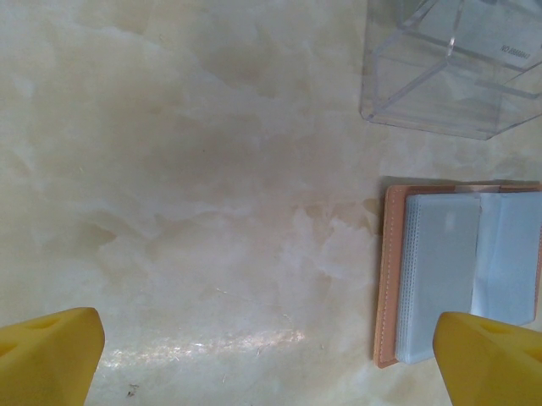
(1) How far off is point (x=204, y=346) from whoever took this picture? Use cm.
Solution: Close to 14.8 cm.
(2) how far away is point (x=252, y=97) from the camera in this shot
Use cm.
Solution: Its depth is about 14.6 cm.
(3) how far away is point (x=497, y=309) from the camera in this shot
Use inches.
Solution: Looks like 8.9 in.
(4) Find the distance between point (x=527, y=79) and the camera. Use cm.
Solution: Around 21.7 cm.
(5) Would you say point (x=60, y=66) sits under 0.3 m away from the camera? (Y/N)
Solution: Y
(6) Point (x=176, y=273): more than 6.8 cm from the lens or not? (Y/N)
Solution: Y
